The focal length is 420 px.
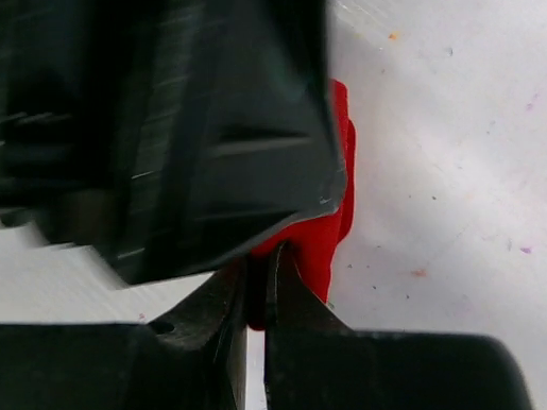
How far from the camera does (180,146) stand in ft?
0.199

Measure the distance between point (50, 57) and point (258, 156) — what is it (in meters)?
0.039

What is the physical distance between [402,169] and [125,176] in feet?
0.406

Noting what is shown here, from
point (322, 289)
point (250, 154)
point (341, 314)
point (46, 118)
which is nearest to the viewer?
point (46, 118)

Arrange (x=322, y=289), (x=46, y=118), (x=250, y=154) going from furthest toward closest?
(x=322, y=289)
(x=250, y=154)
(x=46, y=118)

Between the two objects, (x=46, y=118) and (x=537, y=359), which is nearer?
(x=46, y=118)

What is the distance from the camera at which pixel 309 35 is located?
80mm

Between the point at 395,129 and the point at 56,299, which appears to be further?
the point at 56,299

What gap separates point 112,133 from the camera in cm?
6.1

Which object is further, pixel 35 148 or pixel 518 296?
pixel 518 296

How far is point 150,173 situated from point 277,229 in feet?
0.138

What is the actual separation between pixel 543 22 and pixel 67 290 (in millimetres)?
219

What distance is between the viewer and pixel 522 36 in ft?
0.499

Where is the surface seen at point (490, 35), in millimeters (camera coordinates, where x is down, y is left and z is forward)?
(-64, -81, 153)

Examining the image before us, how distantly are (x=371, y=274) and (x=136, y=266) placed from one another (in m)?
0.119

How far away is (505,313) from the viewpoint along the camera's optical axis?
0.163m

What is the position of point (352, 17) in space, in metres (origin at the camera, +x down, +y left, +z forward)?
(-0.072, -0.030, 0.158)

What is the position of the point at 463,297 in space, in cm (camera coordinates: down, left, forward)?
(3.7, -7.5, 16.4)

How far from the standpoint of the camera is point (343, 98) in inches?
6.12

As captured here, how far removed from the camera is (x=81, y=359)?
0.032 meters

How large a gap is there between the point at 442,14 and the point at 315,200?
0.333ft

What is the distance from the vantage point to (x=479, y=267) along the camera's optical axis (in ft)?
0.531

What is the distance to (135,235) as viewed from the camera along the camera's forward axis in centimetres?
6.4
